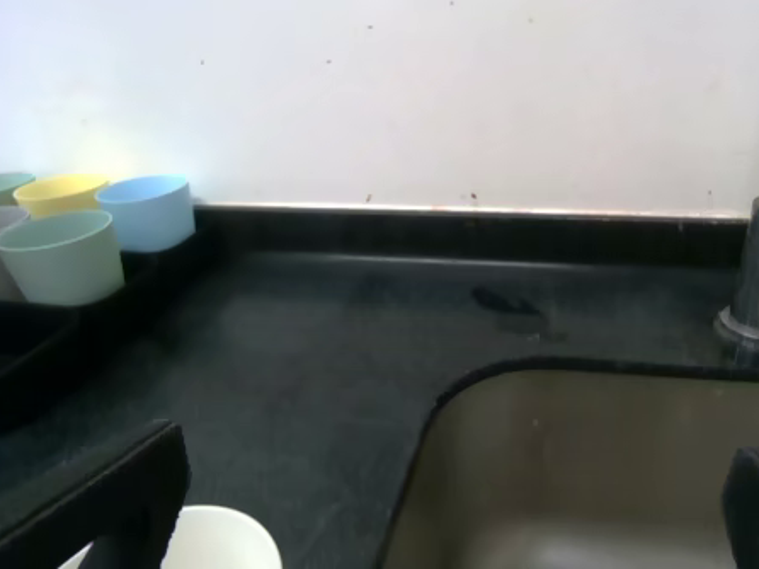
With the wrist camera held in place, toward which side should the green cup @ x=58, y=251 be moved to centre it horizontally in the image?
right
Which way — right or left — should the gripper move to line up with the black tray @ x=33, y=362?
left
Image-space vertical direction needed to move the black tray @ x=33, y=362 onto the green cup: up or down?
up
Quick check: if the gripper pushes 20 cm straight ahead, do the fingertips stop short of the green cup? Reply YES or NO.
YES
